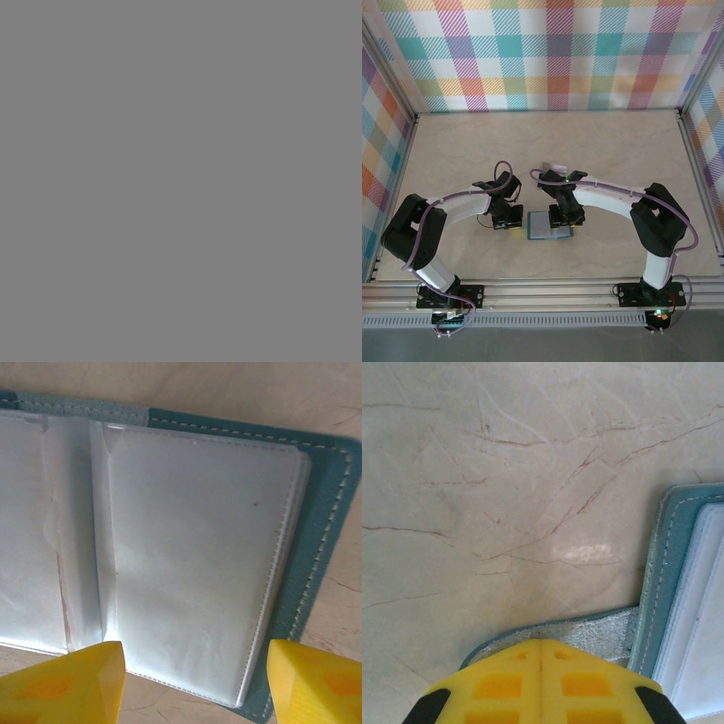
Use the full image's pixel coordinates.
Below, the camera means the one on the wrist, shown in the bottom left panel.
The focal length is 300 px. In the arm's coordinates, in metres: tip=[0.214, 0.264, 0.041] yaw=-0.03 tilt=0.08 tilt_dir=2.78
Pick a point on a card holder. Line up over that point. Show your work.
Card holder: pixel (201, 535)
Going straight down, the gripper lands at: (199, 610)
Gap right in the image ≈ 0.001 m
Gap up in the image ≈ 0.032 m
Image right, in the arm's axes = (cos(yaw), sin(yaw)) = (cos(-0.03), sin(-0.03)) = (1.000, -0.030)
Image up, in the arm's axes = (-sin(yaw), cos(yaw)) = (0.030, 1.000)
Move = gap right × image right + gap up × image up = 0.001 × (1.000, -0.030) + 0.032 × (0.030, 1.000) = (0.002, 0.032) m
New position = tip + move = (0.214, 0.264) + (0.002, 0.032) = (0.216, 0.296) m
Distance to move = √(0.002² + 0.032²) = 0.032 m
Lined up before the move (within 0.02 m)? 0.032 ≥ 0.02, so no
